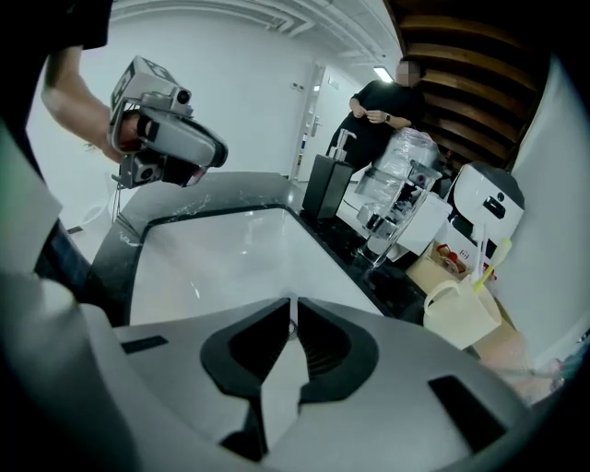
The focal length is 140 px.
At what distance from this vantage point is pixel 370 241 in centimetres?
22.7

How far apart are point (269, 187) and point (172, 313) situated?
395 mm

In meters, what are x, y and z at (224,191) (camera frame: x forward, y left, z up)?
(0.347, 0.184, 0.106)

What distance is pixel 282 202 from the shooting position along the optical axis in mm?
363

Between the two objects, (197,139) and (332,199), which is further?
(332,199)

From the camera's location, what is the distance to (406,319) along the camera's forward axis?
0.499ft

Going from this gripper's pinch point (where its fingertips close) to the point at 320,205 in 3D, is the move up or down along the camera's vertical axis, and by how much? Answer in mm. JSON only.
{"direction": "up", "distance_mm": 107}

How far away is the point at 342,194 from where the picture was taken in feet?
0.94

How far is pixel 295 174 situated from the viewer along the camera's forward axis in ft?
7.96

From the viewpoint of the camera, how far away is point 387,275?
0.22m

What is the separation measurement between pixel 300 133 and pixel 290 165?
0.57 m

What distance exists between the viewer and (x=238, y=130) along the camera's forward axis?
1530 millimetres

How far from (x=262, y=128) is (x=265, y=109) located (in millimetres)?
277

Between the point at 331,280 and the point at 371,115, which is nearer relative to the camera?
the point at 331,280

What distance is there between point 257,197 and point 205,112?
180.1cm

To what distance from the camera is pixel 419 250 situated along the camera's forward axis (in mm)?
631

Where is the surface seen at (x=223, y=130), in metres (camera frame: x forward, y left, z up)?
(1.430, 0.875, 1.268)

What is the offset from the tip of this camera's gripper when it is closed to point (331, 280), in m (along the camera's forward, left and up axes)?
(0.108, -0.069, -0.028)

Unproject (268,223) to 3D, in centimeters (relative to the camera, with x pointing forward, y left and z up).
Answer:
(30.3, 5.3, 1.6)

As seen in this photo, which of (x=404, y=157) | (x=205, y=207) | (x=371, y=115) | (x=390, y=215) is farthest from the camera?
(x=404, y=157)

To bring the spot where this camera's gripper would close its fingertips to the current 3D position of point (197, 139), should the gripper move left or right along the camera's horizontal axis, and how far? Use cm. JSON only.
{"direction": "left", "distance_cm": 7.0}

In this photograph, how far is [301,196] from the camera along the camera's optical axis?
42.3 centimetres

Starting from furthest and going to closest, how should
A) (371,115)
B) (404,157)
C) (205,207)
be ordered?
1. (404,157)
2. (371,115)
3. (205,207)

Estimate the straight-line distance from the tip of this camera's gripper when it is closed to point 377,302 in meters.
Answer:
0.16

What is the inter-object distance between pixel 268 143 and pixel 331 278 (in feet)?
7.20

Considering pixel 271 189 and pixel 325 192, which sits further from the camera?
pixel 271 189

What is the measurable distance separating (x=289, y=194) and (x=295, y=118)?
2.15 m
